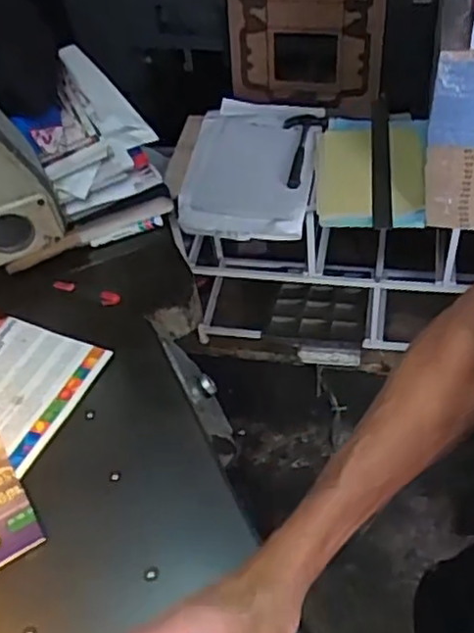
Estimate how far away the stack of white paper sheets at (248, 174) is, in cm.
152.1
